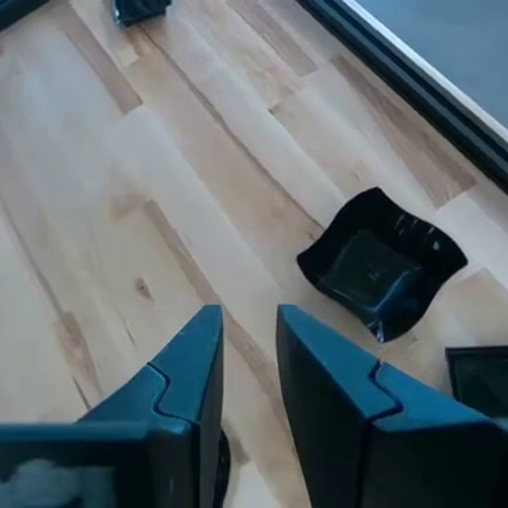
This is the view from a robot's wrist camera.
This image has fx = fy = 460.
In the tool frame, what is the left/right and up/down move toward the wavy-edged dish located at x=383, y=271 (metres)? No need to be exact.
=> Right 0.11 metres, down 0.08 metres
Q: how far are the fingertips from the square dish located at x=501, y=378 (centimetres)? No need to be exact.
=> 27 centimetres
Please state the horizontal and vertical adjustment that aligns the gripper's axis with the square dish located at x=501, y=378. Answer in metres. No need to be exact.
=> Right 0.18 metres, down 0.13 metres
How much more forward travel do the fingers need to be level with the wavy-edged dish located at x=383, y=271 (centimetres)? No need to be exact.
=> 22 centimetres
